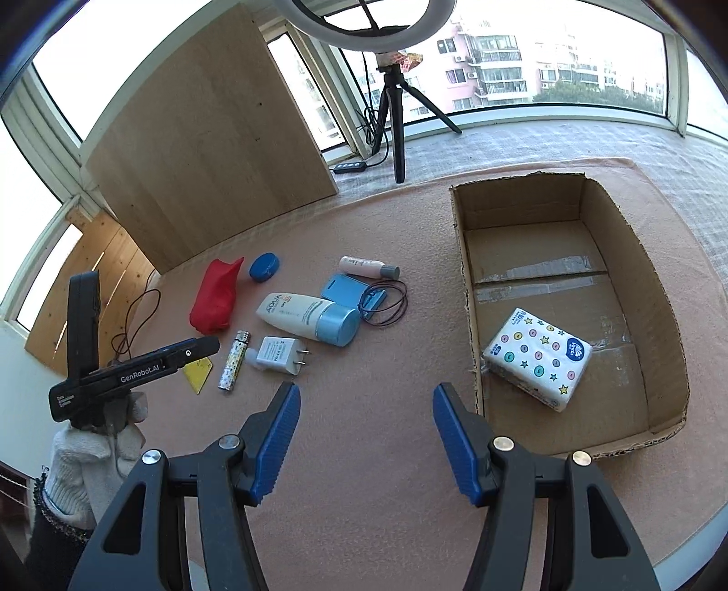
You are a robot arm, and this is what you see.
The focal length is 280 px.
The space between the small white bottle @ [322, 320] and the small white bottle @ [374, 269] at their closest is 46 mm.
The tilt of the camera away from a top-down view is 41°.
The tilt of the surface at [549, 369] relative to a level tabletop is 5°.
